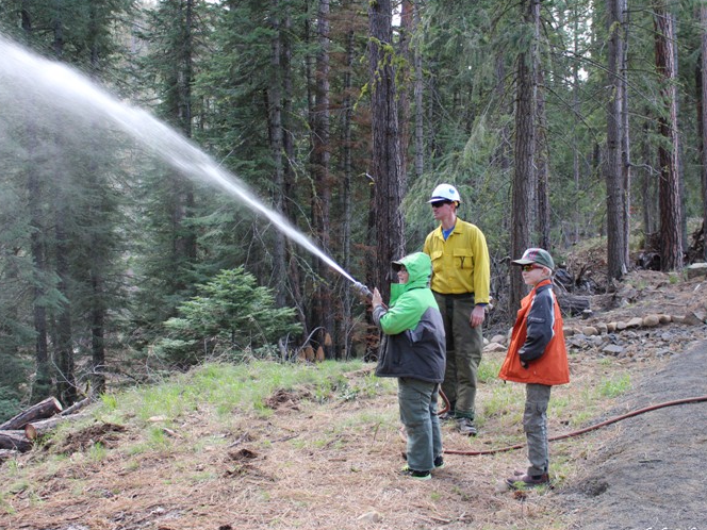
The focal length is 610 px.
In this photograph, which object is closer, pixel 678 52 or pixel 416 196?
pixel 416 196

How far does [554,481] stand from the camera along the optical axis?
4879 millimetres

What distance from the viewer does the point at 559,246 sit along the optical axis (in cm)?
2589

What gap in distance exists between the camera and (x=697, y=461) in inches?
186

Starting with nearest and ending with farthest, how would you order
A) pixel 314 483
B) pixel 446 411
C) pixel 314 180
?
1. pixel 314 483
2. pixel 446 411
3. pixel 314 180

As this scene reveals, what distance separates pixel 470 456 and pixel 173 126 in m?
20.9

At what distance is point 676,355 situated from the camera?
8939 millimetres

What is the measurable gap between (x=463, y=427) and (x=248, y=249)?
12511mm

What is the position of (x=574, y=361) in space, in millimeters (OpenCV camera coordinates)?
(3483, 1518, 9475)

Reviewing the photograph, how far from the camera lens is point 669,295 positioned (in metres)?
12.9

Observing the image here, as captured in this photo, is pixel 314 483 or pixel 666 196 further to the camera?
pixel 666 196

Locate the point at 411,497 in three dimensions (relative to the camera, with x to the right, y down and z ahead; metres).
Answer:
(0.44, 1.77, 4.61)

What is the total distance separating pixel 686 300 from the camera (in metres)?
12.1

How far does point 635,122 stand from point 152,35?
61.4 feet

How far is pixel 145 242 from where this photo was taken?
2434 cm

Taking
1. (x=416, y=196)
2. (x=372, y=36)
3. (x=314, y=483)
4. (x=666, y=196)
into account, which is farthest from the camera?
(x=666, y=196)

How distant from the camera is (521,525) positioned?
163 inches

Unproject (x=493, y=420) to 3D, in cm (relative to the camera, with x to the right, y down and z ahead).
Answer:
(156, 174, 673)

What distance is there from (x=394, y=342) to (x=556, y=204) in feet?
63.4

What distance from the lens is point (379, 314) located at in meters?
4.95

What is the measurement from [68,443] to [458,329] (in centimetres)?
430

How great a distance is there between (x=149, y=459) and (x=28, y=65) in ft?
50.9

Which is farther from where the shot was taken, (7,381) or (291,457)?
(7,381)
